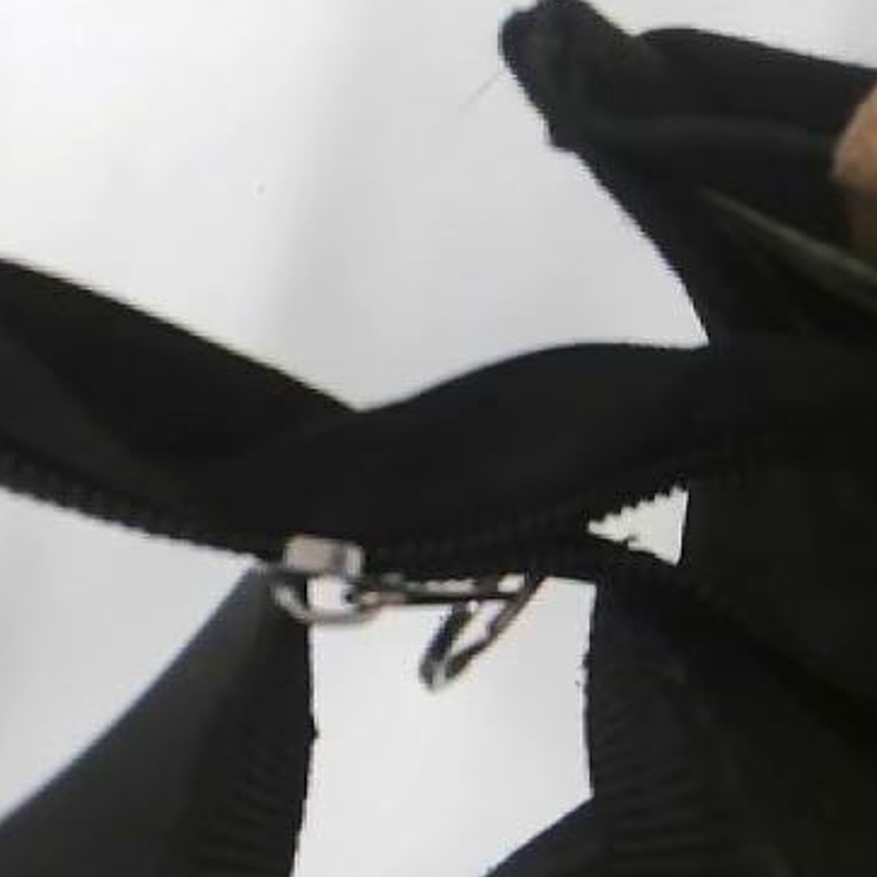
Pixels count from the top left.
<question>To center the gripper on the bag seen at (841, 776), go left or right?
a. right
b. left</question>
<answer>a</answer>
